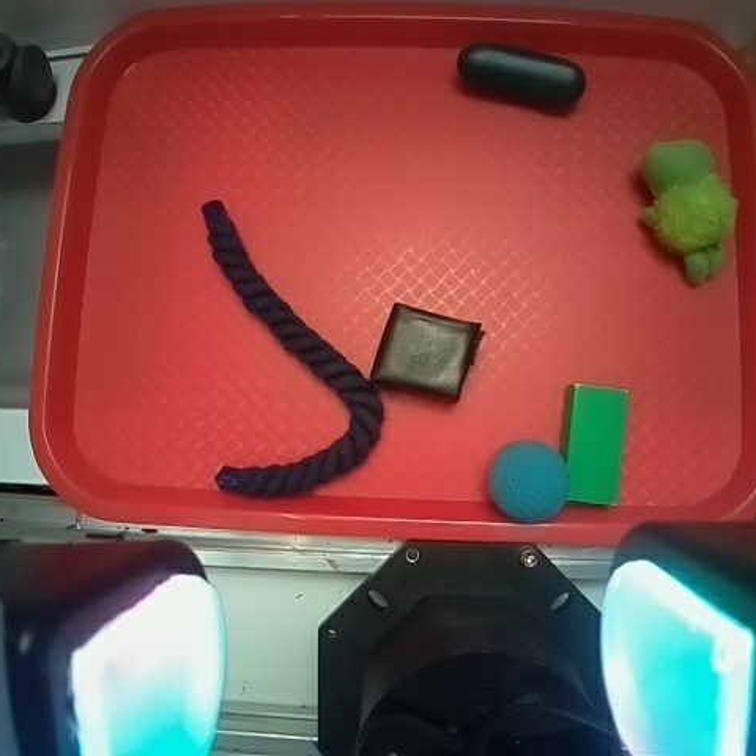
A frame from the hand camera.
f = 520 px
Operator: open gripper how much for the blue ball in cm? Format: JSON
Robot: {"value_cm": 3.9}
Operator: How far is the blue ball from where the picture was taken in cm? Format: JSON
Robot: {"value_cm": 24.9}
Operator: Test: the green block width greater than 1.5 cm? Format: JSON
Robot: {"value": true}
